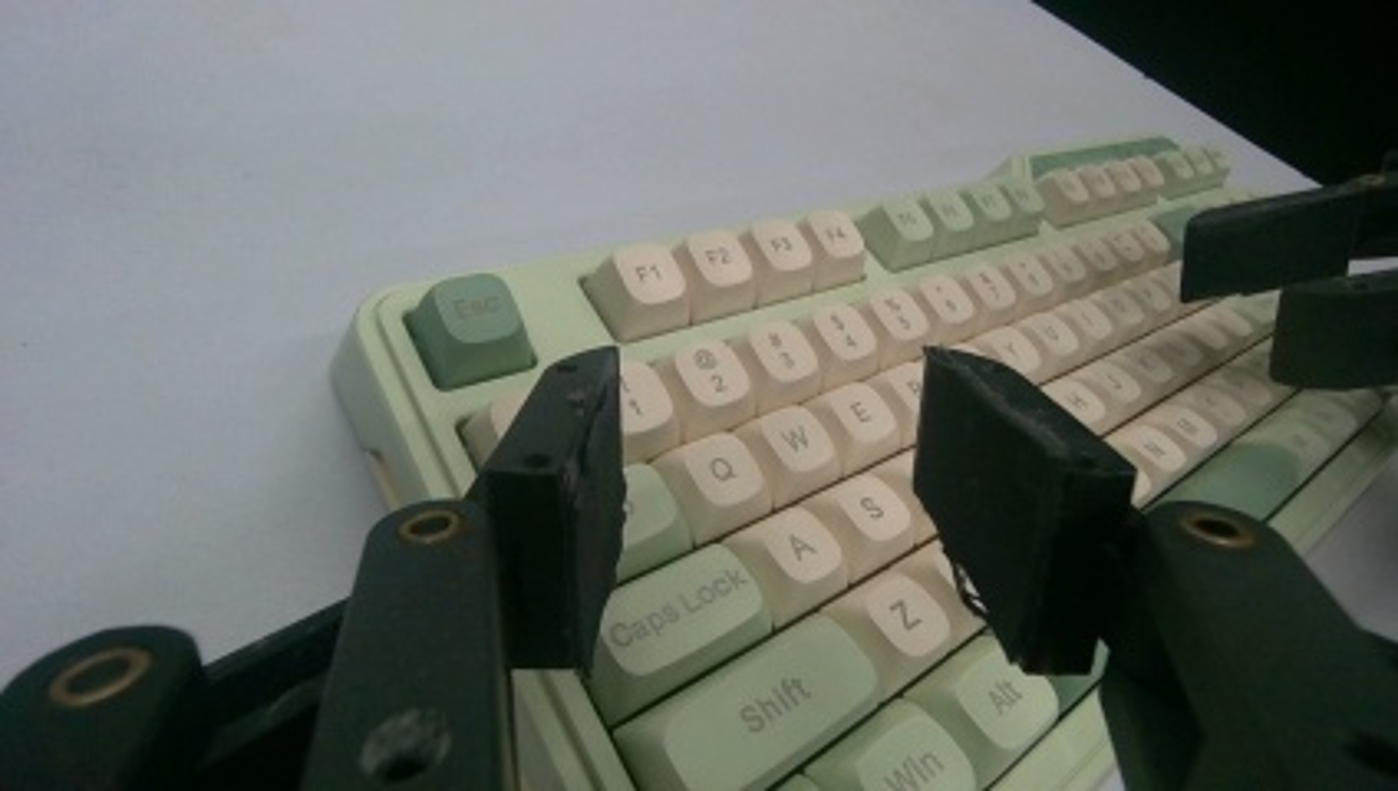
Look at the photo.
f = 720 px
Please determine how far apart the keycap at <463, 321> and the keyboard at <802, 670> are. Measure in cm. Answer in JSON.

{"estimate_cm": 8.3}

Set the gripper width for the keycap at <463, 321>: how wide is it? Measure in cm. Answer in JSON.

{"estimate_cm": 2.0}

